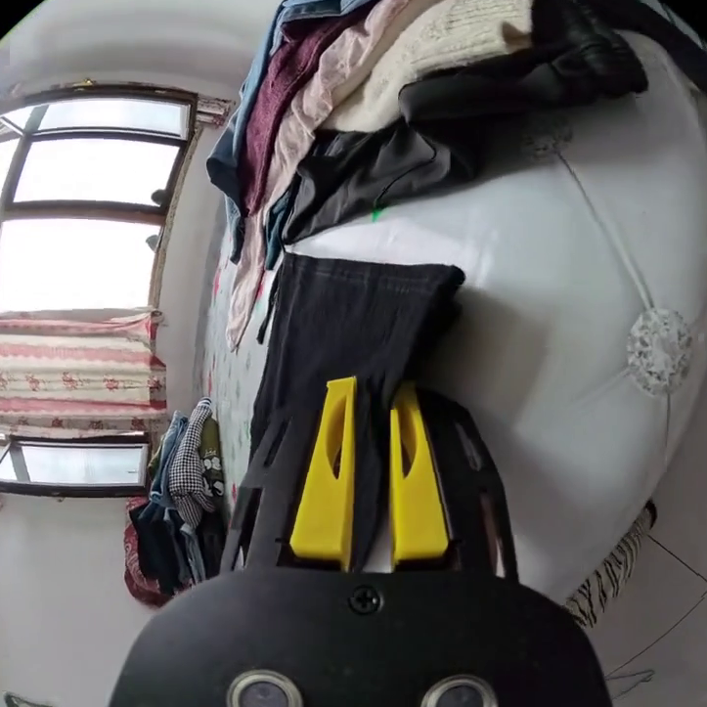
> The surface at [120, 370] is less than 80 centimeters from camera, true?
No.
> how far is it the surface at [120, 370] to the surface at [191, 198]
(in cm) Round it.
106 centimeters.
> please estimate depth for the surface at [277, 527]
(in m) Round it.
0.06 meters.
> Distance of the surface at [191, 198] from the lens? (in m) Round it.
1.28 meters.
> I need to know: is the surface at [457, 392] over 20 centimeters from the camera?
No.
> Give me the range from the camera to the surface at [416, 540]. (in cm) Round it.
6 centimeters.
